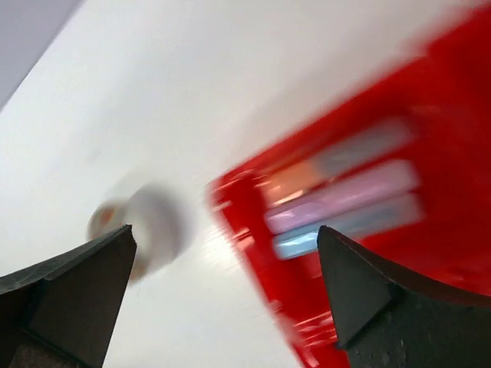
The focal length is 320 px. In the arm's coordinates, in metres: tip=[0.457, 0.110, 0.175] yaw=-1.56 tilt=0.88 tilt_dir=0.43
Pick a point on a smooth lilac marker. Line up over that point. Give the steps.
Smooth lilac marker: pixel (392, 178)
Spot straight below the gripper: (301, 203)
Gap right in the picture ≈ 0.067 m
Gap up in the picture ≈ 0.022 m
Picture right, in the arm's axes = (cos(yaw), sin(yaw)) = (cos(-1.56), sin(-1.56)) = (0.011, -1.000)
Picture up, in the arm's axes = (-sin(yaw), cos(yaw)) = (1.000, 0.011)
Move = gap right × picture right + gap up × picture up = 0.067 × (0.011, -1.000) + 0.022 × (1.000, 0.011) = (0.023, -0.067) m
Target = tip + move = (0.457, 0.110) + (0.023, -0.067) = (0.480, 0.043) m
Distance to move = √(0.023² + (-0.067)²) = 0.071 m
Lined up to begin with (within 0.02 m)? 0.071 ≥ 0.02, so no
